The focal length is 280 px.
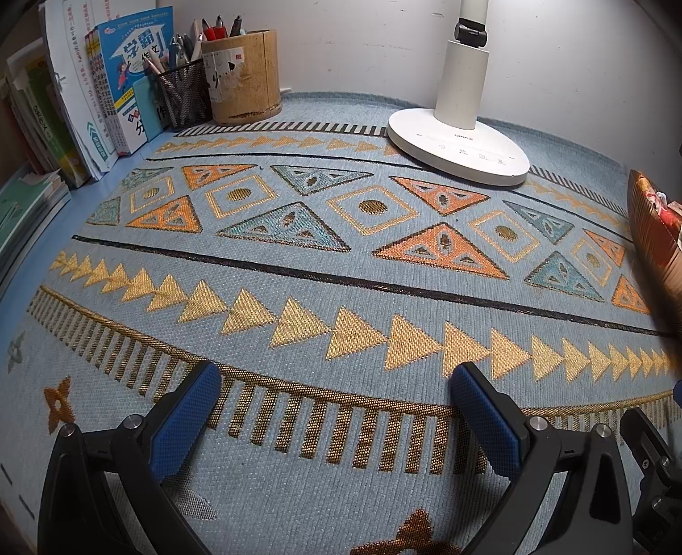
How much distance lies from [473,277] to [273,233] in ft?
0.407

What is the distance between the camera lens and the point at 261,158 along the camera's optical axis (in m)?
0.227

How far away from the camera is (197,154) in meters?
0.243

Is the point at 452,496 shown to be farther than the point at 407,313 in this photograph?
No

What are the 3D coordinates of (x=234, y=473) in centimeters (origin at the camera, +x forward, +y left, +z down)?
(8.4, 4.3, 7.9)

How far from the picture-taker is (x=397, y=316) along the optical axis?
132 mm

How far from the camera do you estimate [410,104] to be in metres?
0.310

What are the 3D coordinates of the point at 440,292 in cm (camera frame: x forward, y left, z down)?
(14.1, -5.3, 0.8)

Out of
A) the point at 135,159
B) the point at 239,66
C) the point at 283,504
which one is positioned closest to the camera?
the point at 283,504

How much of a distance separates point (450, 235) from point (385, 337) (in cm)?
8.6

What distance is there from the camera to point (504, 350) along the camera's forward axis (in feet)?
0.391

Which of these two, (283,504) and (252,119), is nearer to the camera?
(283,504)

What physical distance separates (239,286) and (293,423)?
0.077m

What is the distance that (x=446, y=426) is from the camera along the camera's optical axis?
0.098 meters

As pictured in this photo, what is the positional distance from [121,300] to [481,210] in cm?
26.1

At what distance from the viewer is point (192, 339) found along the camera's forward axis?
0.395 feet

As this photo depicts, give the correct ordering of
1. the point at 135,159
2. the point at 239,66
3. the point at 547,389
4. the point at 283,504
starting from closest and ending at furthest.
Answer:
the point at 283,504, the point at 547,389, the point at 239,66, the point at 135,159

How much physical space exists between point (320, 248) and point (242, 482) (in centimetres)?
12.8

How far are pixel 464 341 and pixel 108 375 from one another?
0.190m

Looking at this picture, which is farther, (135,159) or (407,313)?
(135,159)

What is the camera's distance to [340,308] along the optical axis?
0.439 ft

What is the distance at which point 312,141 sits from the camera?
247mm

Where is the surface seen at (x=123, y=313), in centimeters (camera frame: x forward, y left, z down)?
(12.6, 13.1, 2.1)
